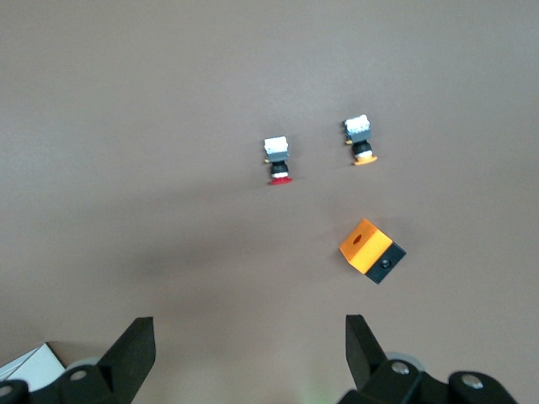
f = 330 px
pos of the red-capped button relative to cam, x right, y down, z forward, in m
(0.011, -0.071, 0.539)

